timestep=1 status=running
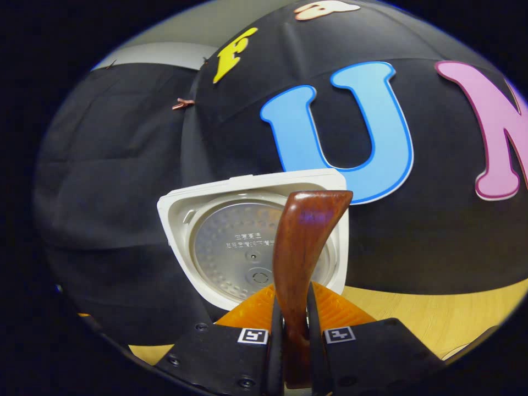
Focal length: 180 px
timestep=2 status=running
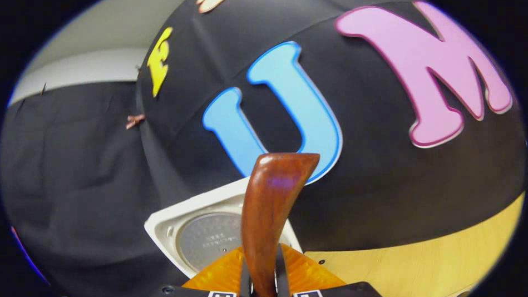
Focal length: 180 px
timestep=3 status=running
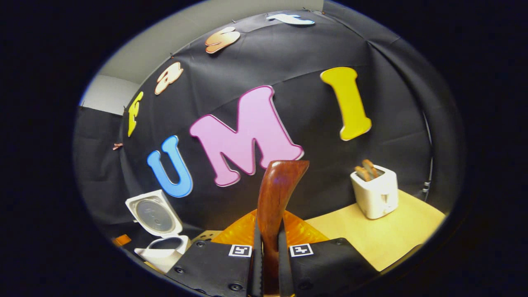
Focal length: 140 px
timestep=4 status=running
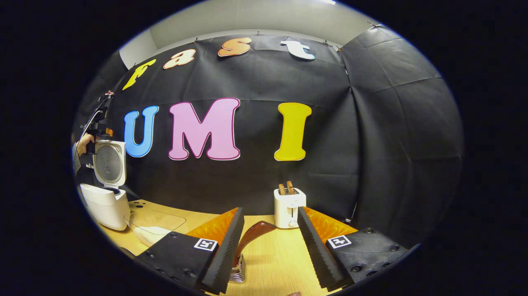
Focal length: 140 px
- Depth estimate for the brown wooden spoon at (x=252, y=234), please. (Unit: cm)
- 17.3 cm
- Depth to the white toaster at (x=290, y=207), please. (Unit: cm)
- 42.7 cm
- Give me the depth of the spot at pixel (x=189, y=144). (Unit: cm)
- 52.5 cm
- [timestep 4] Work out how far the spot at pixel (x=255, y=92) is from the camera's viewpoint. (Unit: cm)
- 54.8 cm
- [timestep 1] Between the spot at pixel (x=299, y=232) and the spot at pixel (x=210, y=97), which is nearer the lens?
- The spot at pixel (x=299, y=232)
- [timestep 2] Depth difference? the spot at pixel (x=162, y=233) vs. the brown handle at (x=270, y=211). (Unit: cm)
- 13.8 cm
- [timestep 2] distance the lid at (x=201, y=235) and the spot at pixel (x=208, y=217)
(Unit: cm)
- 3.9 cm
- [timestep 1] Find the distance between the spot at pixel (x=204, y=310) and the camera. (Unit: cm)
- 50.8 cm
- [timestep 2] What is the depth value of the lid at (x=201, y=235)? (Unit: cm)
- 21.7 cm
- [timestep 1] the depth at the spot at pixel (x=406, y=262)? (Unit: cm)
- 27.2 cm
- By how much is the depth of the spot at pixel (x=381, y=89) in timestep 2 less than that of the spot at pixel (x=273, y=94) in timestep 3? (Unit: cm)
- 15.8 cm
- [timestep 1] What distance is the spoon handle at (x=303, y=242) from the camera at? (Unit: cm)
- 7.0 cm
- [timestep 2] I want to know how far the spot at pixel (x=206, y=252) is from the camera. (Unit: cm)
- 21.7 cm
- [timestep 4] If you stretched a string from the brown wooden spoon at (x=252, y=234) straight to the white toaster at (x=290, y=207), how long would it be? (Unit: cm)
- 28.6 cm
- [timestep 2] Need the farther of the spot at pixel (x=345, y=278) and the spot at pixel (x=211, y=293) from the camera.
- The spot at pixel (x=345, y=278)
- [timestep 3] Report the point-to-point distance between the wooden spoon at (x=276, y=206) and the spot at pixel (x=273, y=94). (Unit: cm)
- 41.1 cm
